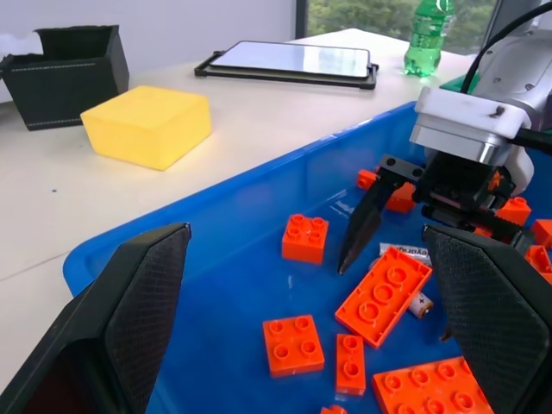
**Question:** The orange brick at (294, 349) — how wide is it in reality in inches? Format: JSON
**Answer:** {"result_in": 1.2}

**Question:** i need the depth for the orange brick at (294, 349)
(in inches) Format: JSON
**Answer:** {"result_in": 7.5}

